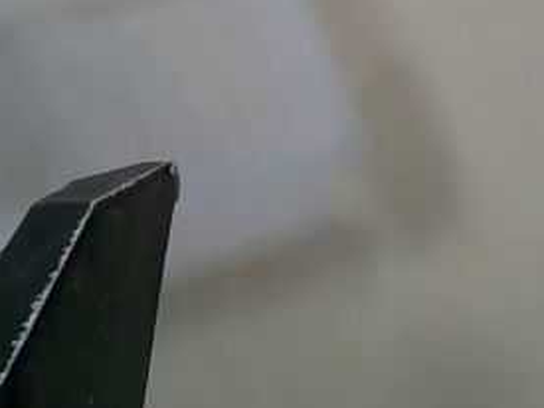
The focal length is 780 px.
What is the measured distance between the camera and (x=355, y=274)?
0.18 meters

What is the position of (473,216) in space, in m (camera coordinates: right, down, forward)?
(0.049, 0.003, 0.188)

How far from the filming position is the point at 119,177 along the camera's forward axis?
3.72 inches

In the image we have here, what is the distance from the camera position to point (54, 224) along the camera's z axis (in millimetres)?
76

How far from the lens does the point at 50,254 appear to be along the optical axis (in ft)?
0.24

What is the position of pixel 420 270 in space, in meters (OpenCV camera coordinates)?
(0.034, 0.015, 0.180)

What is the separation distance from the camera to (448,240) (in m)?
0.18

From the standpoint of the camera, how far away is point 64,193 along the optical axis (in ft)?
0.28

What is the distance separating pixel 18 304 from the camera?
0.221 feet

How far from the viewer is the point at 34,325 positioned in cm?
6.6

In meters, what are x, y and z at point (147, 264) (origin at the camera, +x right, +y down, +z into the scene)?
(-0.014, 0.007, 0.094)

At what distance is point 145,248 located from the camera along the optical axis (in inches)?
3.68
